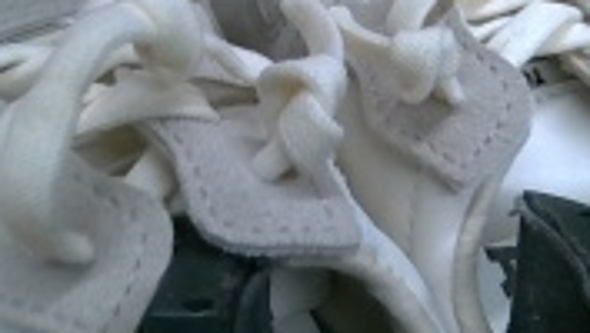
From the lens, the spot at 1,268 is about 3.3 inches away.
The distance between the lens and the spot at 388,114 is 3.6 inches.
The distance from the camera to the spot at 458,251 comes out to 3.5 inches.
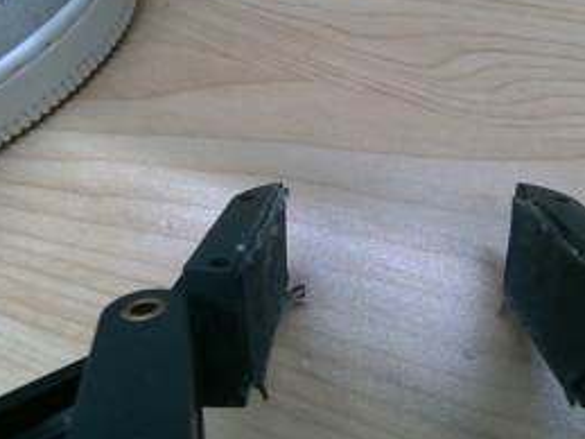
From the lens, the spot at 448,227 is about 4.4 inches away.
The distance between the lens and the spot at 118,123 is 5.5 inches.
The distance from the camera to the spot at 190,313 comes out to 2.7 inches.
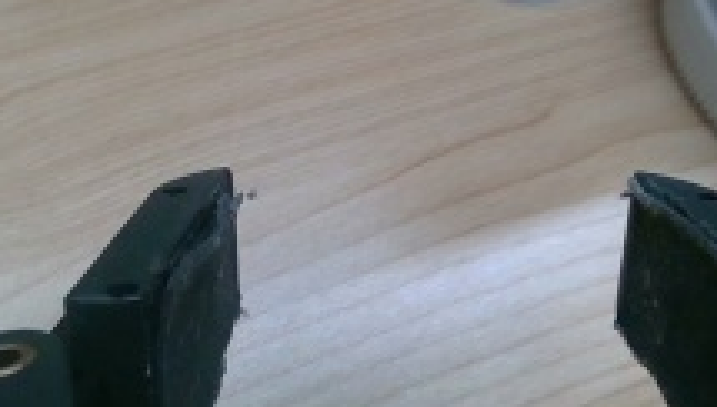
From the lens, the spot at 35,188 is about 6.5 inches away.
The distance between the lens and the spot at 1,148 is 6.7 inches.
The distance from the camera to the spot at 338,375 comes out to 5.9 inches.
